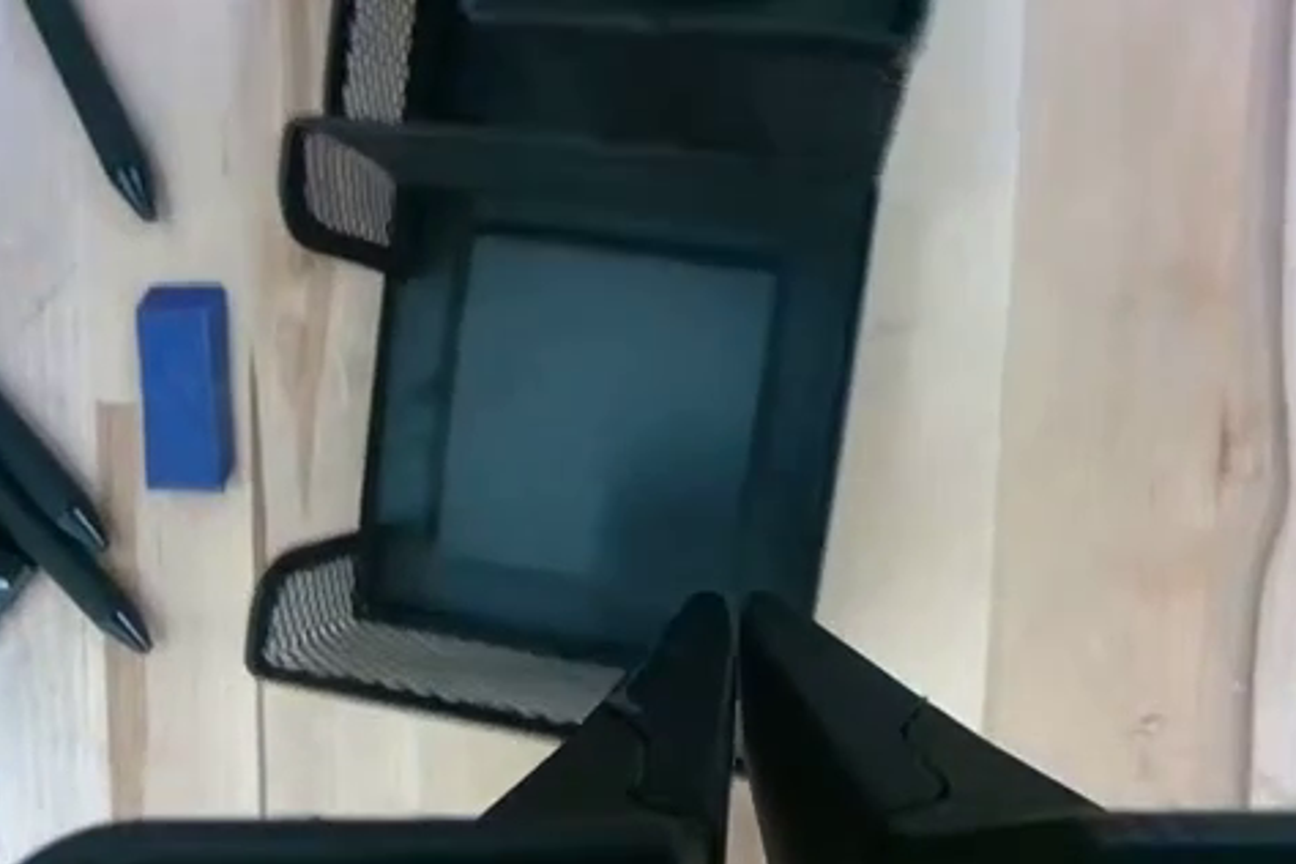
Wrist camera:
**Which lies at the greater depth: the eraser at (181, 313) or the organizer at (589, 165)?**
eraser

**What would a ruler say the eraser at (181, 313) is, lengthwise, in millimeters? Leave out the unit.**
50

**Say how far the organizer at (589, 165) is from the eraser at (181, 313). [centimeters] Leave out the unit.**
11.0

